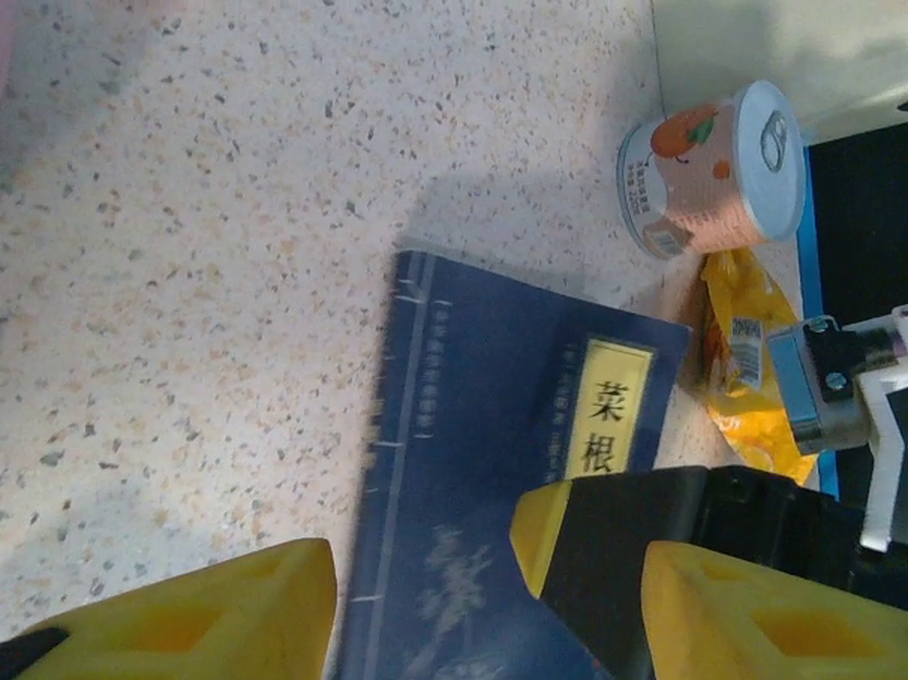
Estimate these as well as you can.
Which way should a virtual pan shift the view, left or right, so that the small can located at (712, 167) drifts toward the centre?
right
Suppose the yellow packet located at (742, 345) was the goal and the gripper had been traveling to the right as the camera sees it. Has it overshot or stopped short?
stopped short
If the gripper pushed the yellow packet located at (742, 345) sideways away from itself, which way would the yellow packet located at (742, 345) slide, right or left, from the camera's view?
right
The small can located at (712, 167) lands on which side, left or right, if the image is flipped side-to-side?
left
